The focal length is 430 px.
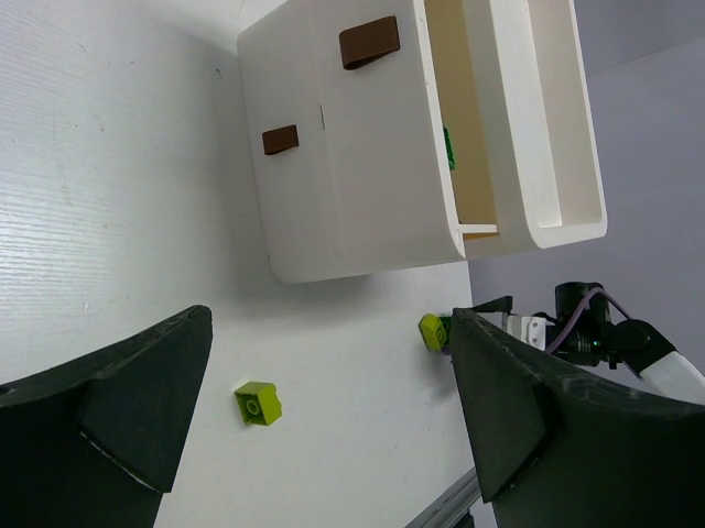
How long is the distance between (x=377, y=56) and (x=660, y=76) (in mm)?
736

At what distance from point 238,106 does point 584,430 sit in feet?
1.415

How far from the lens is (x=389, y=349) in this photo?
1.938ft

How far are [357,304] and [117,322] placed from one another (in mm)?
298

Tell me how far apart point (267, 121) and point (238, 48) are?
91 mm

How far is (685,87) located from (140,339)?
0.920 meters

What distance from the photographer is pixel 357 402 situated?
52.1 centimetres

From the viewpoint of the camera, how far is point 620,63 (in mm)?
766

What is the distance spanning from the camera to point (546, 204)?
399 mm

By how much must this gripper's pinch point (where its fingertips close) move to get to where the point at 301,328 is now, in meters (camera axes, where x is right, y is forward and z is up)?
(-0.040, 0.311, -0.047)

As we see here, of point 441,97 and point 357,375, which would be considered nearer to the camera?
point 441,97

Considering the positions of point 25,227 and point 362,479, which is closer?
point 25,227

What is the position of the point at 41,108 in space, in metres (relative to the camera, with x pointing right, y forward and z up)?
(-0.203, 0.287, 0.107)

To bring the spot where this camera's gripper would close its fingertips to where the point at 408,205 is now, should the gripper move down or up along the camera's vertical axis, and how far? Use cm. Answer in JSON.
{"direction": "up", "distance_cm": 5.4}

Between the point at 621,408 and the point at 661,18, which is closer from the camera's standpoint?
the point at 621,408

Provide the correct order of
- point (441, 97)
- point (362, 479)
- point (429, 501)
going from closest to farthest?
1. point (441, 97)
2. point (362, 479)
3. point (429, 501)

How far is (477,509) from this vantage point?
0.740m

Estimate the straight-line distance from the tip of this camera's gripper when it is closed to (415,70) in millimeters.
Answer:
164

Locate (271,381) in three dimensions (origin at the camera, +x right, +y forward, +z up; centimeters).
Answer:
(-7.0, 41.8, -10.9)

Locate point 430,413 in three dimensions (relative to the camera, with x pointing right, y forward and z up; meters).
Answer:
(0.132, 0.662, -0.223)

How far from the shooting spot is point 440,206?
242 mm

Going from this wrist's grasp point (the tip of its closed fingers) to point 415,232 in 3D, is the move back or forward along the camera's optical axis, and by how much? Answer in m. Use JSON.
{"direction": "forward", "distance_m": 0.105}

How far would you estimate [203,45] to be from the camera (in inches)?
15.81

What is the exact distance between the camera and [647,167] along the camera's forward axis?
2.425 feet

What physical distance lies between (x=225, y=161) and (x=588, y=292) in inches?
20.71

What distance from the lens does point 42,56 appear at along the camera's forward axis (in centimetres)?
29.1

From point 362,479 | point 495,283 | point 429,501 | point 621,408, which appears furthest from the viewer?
point 495,283
